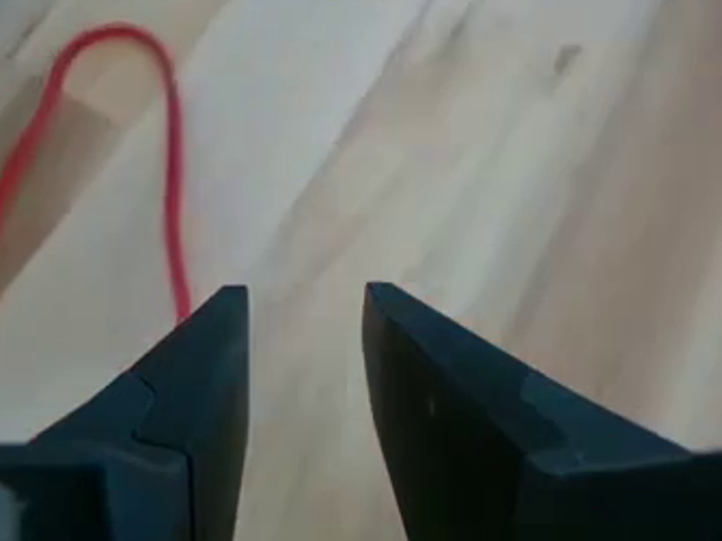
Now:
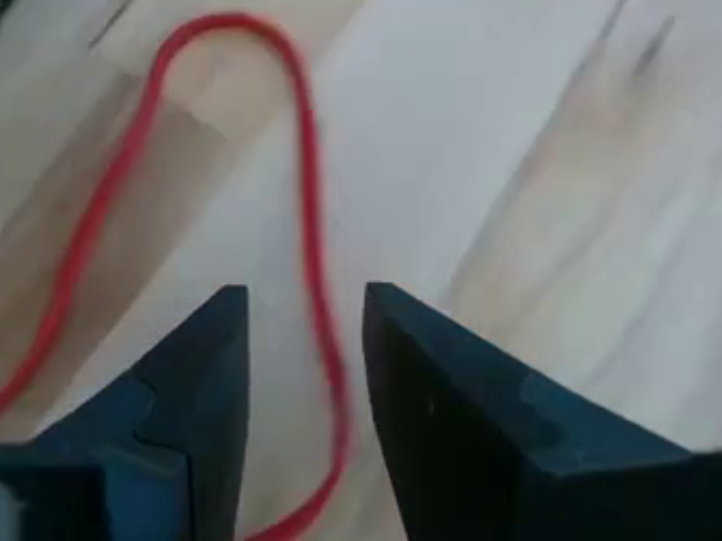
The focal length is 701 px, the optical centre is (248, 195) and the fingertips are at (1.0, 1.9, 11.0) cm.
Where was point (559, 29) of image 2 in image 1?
[381, 18]
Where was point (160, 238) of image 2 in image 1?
[53, 208]
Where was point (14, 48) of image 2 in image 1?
out of view
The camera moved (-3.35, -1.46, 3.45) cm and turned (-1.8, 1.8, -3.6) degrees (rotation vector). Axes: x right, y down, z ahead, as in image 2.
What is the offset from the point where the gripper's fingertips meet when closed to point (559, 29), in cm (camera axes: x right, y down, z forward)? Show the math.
Same point in image 1: (381, 18)
Lens distortion: small
With the camera's turn undone = (381, 18) rotated by (1.8, -1.8, 3.6) degrees = (371, 4)
Parallax in x = 371 − 559 = -188 px
Pixels from centre = 371 − 248 = 123 px
Depth = (focal length × move right − pixels from centre × move ahead) ÷ parallax = (701 × (-3.35) − 123 × 3.45) ÷ (-188) = (-2348.35 − 424.35) ÷ (-188) = -2772.7 ÷ (-188) = 14.7 cm
Right of the camera = (x − centre x) × depth ÷ focal length = (559 − 248) × 14.7 ÷ 701 = 6.5 cm
Down from the camera = (y − centre y) × depth ÷ focal length = (29 − 195) × 14.7 ÷ 701 = -3.5 cm
From the fingertips = (right, down, depth) − fingertips = (6.5, -3.5, 14.7) − (1.0, 1.9, 11.0) = (5.5, -5.4, 3.7) cm
Would the fingertips close on that exact spot? no
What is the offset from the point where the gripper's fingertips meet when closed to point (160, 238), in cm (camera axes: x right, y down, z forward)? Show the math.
Same point in image 1: (53, 208)
Lens distortion: small
With the camera's turn undone = (53, 208) rotated by (1.8, -1.8, 3.6) degrees = (29, 173)
Parallax in x = 29 − 160 = -131 px
Pixels from centre = 29 − 248 = -219 px
Depth = (focal length × move right − pixels from centre × move ahead) ÷ parallax = (701 × (-3.35) − (-219) × 3.45) ÷ (-131) = (-2348.35 − (-755.55)) ÷ (-131) = -1592.8 ÷ (-131) = 12.2 cm
Right of the camera = (x − centre x) × depth ÷ focal length = (160 − 248) × 12.2 ÷ 701 = -1.5 cm
Down from the camera = (y − centre y) × depth ÷ focal length = (238 − 195) × 12.2 ÷ 701 = 0.7 cm
From the fingertips = (right, down, depth) − fingertips = (-1.5, 0.7, 12.2) − (1.0, 1.9, 11.0) = (-2.5, -1.2, 1.2) cm
Would the fingertips close on that exact spot? maybe
